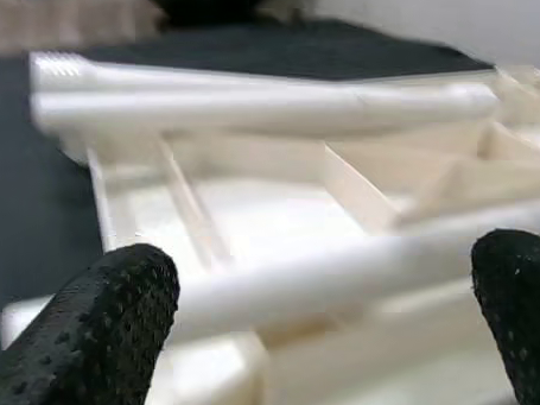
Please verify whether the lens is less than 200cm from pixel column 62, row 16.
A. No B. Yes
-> B.
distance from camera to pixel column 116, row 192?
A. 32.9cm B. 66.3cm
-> A.
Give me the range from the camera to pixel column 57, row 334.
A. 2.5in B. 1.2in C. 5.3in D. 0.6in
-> A.
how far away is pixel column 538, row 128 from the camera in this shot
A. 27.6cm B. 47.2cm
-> B.
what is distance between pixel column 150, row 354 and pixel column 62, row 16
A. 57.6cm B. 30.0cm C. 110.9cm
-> C.
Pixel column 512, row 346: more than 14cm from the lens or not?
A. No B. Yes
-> A.
